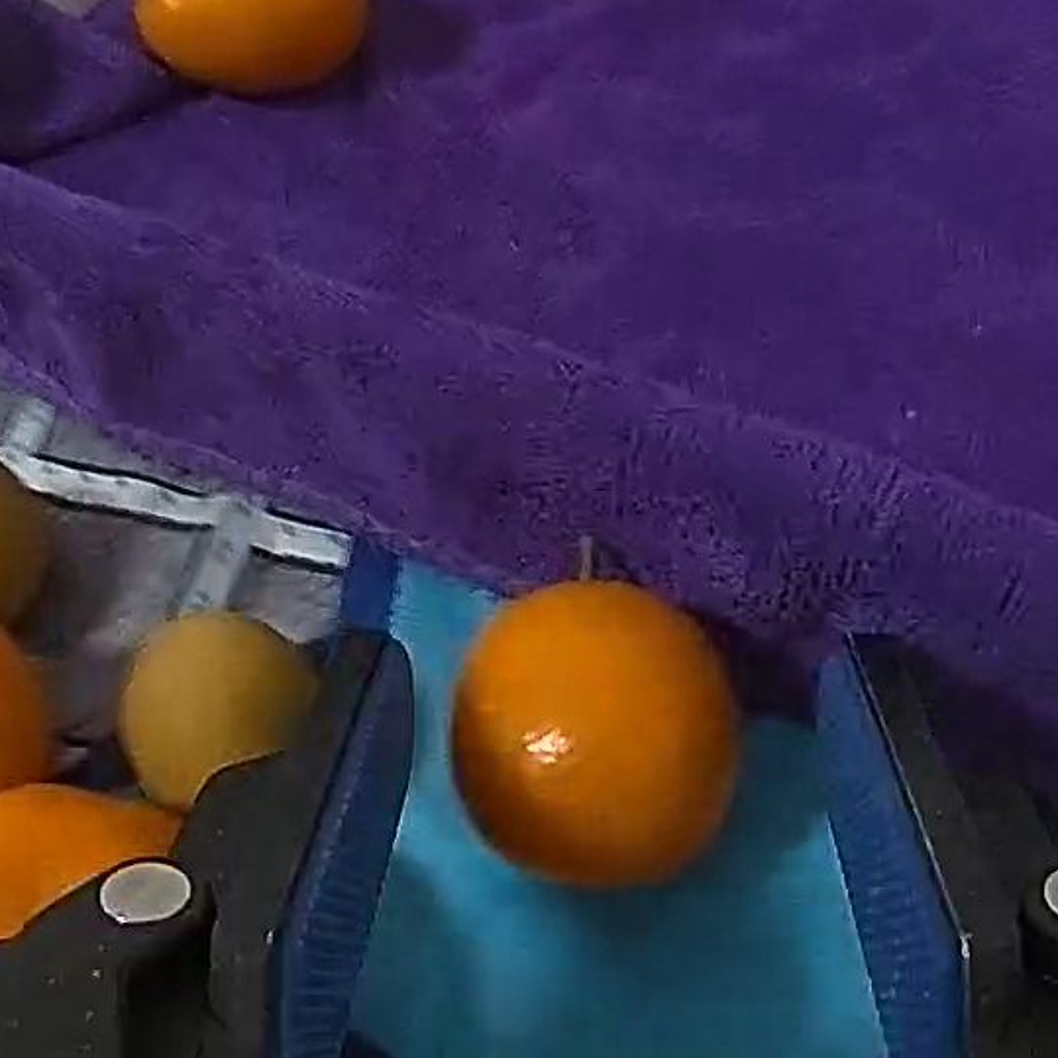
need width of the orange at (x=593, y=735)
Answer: That'd be about 2.8 cm.
